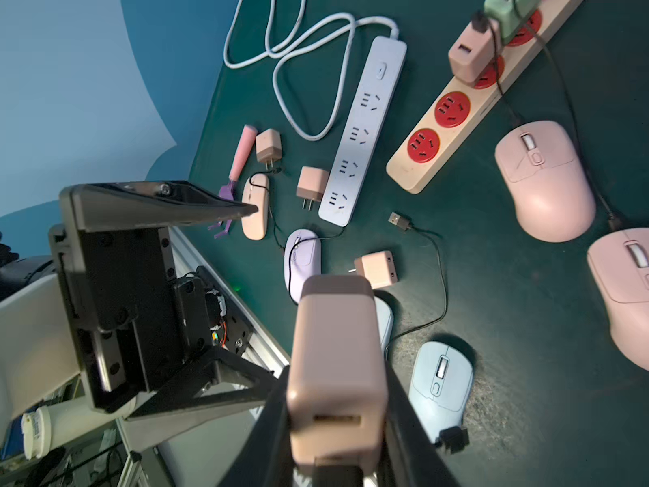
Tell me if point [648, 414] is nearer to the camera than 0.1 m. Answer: No
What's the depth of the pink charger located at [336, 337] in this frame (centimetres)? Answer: That's 8.1 cm.
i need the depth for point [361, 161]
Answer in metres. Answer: The camera is 0.352 m from point [361, 161].
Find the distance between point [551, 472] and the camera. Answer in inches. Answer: The camera is 10.4 in from point [551, 472].
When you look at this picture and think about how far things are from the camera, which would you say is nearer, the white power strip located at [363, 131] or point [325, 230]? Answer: The white power strip located at [363, 131], it seems.
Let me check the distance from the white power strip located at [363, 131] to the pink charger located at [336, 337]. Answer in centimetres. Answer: 31.5 cm
